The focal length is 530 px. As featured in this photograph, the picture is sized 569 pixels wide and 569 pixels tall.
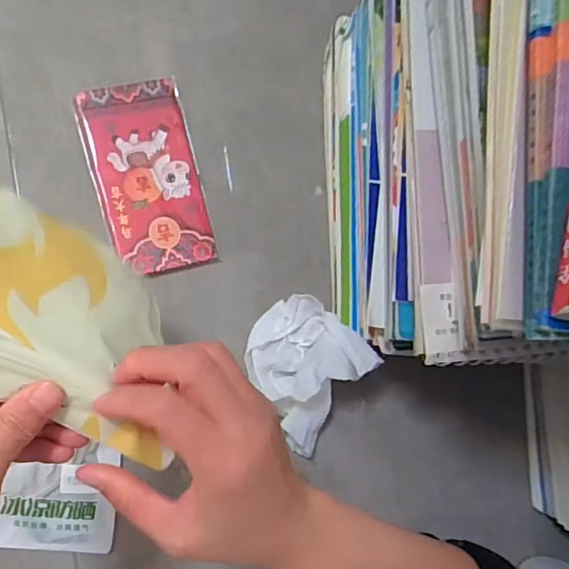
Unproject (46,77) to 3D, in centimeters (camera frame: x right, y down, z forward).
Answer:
(-21.7, -18.1, 49.0)

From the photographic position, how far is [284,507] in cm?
25.3

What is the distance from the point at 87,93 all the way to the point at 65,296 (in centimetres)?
28.4

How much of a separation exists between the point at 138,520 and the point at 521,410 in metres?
0.49

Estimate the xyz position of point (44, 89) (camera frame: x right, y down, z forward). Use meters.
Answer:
(-0.219, -0.171, 0.488)

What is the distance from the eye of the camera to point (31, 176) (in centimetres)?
46.8

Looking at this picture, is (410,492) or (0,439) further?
(410,492)

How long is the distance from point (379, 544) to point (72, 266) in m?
0.24

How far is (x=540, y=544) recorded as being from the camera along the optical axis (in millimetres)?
572

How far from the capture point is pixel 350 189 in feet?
1.74

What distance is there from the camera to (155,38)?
0.53m

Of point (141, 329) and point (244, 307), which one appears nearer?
point (141, 329)

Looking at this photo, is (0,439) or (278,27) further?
(278,27)

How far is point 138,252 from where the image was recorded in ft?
1.58

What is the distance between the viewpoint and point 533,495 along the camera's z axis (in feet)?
1.92

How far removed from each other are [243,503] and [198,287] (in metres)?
0.30

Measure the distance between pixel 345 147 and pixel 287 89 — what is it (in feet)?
0.28

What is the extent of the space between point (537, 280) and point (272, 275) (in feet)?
0.86

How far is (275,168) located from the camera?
0.55 metres

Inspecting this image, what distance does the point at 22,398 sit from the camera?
0.22m

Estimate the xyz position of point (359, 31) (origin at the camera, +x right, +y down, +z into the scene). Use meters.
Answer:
(0.059, -0.216, 0.541)

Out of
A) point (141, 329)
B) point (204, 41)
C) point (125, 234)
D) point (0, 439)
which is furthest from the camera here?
point (204, 41)

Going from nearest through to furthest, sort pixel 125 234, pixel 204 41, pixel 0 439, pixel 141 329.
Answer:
pixel 0 439 → pixel 141 329 → pixel 125 234 → pixel 204 41
